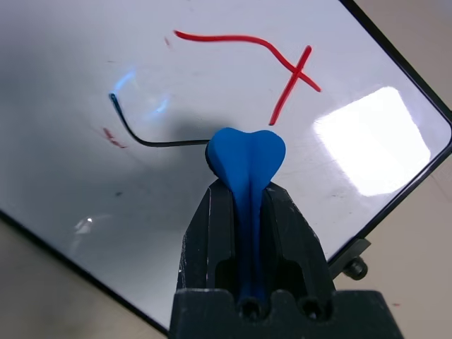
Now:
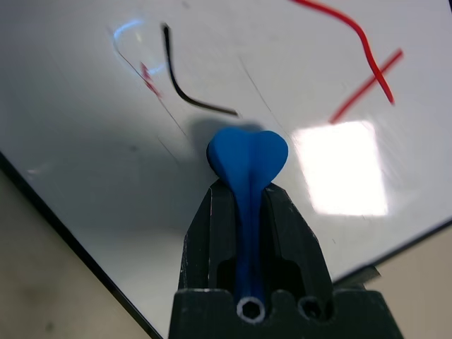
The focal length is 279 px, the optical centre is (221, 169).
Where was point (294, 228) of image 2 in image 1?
on the gripper
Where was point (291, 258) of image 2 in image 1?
on the gripper
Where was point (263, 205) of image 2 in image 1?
on the gripper
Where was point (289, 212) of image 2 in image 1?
on the gripper
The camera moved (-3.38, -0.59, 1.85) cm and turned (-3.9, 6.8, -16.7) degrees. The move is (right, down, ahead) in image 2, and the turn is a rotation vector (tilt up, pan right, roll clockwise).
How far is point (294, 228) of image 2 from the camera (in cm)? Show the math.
Same point in image 1: it moves with the camera, so can't triangulate
Depth by eye ≈ 9.0 cm
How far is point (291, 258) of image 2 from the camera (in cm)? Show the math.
Same point in image 1: it moves with the camera, so can't triangulate
Depth by eye ≈ 8.0 cm
